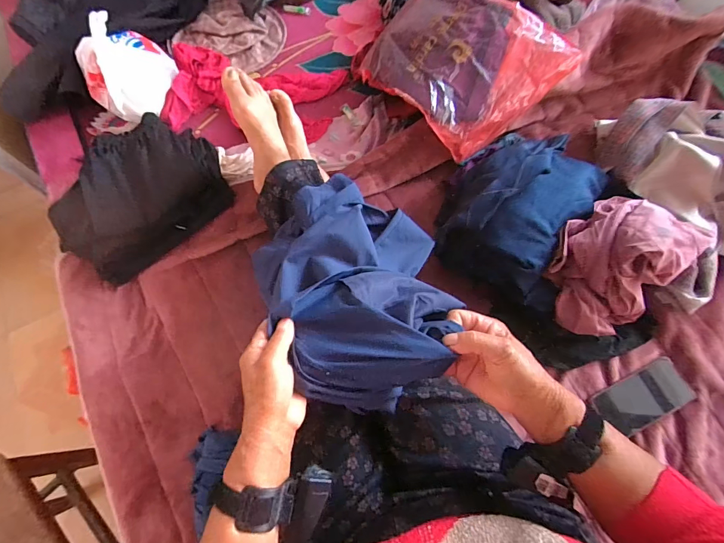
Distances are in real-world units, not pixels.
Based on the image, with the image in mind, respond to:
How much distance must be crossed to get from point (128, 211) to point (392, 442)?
63.4 cm

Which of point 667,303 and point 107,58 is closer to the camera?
point 667,303

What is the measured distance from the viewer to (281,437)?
0.36 metres

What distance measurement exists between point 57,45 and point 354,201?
0.92 metres

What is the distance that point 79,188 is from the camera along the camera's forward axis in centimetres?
75.4

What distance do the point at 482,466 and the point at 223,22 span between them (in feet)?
3.68

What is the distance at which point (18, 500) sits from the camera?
738 mm

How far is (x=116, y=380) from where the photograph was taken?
25.20 inches

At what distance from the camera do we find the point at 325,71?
0.92 metres

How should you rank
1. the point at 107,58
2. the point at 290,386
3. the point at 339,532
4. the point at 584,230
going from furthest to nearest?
the point at 107,58, the point at 584,230, the point at 339,532, the point at 290,386

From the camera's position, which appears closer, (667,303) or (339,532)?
(339,532)

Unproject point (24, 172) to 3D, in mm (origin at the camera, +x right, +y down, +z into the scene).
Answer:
(-849, -248, 937)

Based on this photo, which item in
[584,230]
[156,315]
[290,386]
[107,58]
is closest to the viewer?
[290,386]

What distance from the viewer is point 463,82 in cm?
70.3

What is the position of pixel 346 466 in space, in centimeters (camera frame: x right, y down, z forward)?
(-2.0, 25.5, 48.6)

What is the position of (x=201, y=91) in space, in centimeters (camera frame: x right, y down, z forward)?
(-37.7, -42.2, 87.4)

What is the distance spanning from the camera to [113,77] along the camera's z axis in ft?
2.55

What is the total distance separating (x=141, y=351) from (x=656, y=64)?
1201mm

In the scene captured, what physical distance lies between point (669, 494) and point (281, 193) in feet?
1.96

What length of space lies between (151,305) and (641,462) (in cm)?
74.9

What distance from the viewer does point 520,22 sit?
0.70 metres

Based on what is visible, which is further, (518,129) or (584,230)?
(518,129)

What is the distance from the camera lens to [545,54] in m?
0.70
